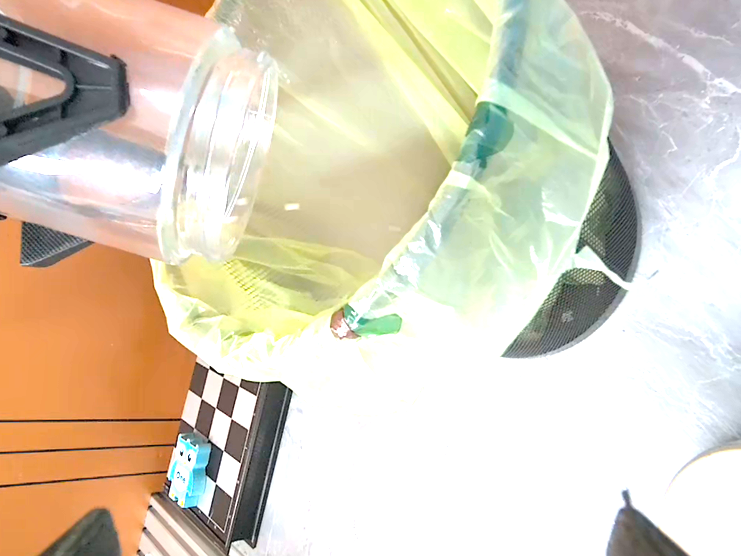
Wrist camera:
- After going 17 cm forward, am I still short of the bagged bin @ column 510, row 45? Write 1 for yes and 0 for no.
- 0
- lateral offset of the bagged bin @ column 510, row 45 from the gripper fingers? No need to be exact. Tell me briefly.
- 5 cm to the right or so.
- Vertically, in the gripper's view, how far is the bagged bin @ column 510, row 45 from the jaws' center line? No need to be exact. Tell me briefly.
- Should be 7 cm up.
